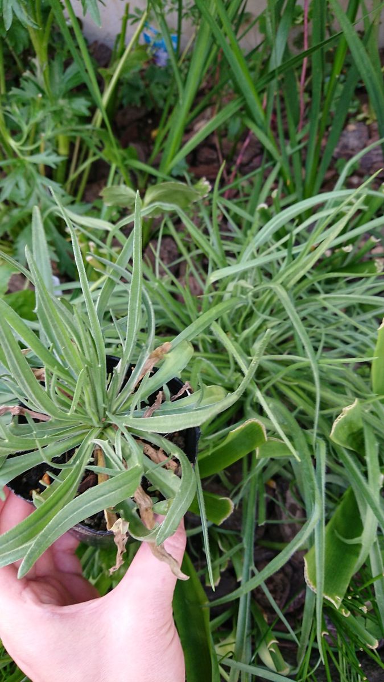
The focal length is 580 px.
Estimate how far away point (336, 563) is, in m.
0.349
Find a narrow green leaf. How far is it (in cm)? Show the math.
Position in the image: (81, 511)
Endpoints: (19, 570), (139, 468)
Apparent span = sqrt((139 - 19)^2 + (570 - 468)^2) = 157 px
Physical span ≈ 7.2 cm
Depth = focal length * physical span / apparent span = 580 * 7.2 / 157 = 26.6 cm
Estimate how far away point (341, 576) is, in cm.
34.4
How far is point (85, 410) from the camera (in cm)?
32.7
